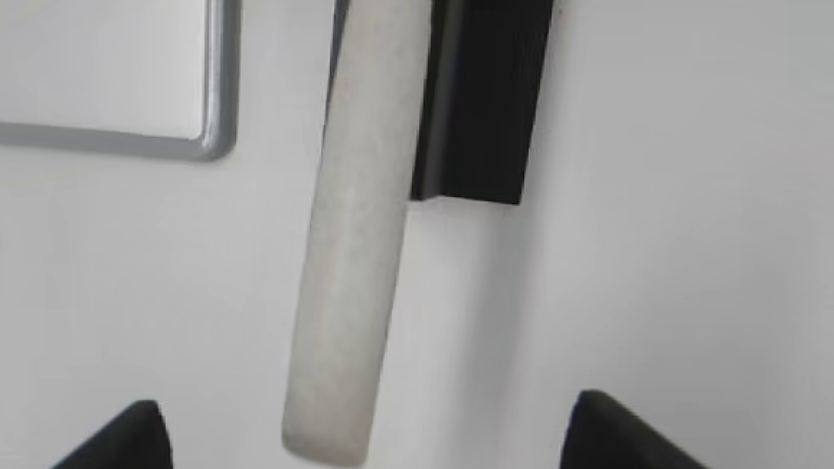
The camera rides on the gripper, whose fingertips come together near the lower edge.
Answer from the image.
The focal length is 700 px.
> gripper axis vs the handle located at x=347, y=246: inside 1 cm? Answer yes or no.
No
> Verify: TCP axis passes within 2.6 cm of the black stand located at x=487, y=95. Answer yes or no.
No
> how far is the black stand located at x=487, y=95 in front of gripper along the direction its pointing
About 16.3 cm
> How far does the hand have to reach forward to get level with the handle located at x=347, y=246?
About 2.8 cm
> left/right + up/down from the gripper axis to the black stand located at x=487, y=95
4.6 cm right; 3.7 cm up
